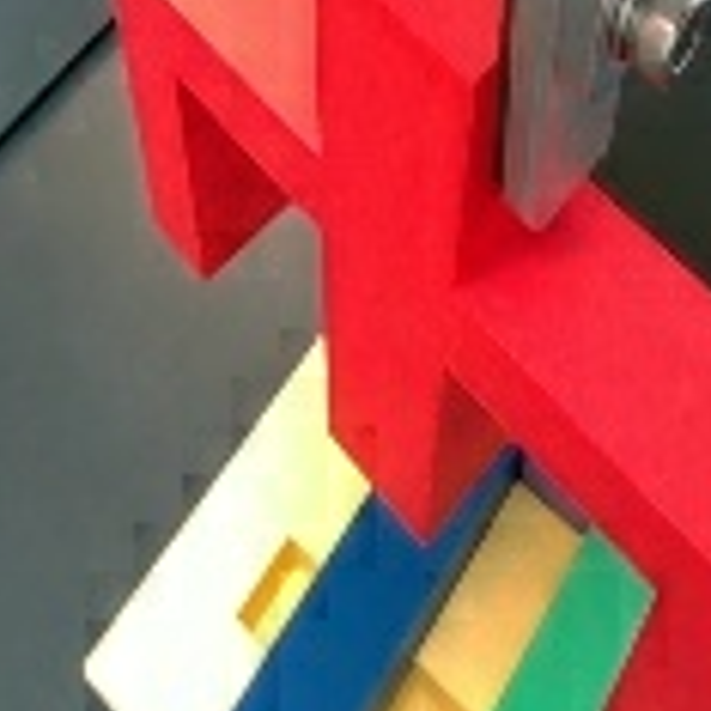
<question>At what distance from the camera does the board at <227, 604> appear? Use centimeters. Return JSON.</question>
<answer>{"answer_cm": 37.7}</answer>
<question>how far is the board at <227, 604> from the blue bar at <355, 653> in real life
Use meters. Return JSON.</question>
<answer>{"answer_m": 0.063}</answer>
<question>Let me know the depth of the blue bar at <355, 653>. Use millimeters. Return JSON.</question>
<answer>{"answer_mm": 338}</answer>
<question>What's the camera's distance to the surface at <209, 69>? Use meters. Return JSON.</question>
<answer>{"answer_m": 0.179}</answer>
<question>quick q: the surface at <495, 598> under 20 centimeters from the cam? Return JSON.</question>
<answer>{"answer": false}</answer>
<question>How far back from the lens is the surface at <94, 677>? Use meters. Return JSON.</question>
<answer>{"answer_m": 0.368}</answer>
